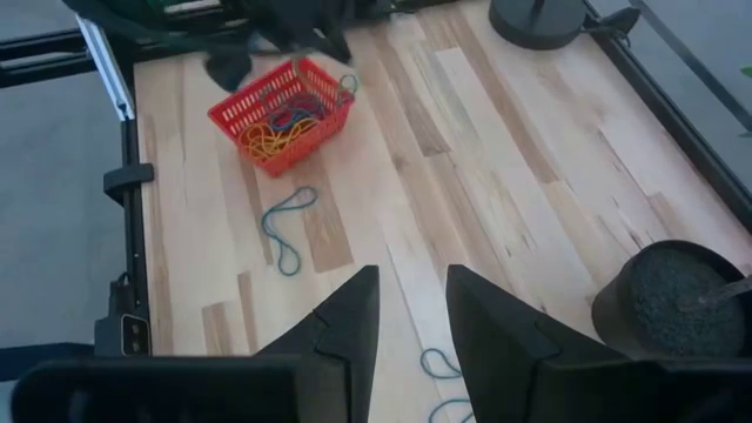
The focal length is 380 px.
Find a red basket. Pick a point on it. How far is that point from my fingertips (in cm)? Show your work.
Where the fingertips would meet: at (415, 279), depth ≈ 10.9 cm
Red basket: at (247, 109), depth ≈ 50.3 cm
Ahead = object depth − fingertip depth = 50.3 − 10.9 = 39.4 cm
Right of the fingertips ≈ -18.4 cm
Down from the fingertips ≈ -15.7 cm
Distance = √(ahead² + right² + down²) = √(39.4² + (-18.4)² + (-15.7)²) = 46.2 cm
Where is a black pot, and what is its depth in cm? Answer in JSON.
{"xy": [619, 329], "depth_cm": 37.6}
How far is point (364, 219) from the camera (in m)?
0.475
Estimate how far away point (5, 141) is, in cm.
146.3
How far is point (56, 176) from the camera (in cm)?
140.0
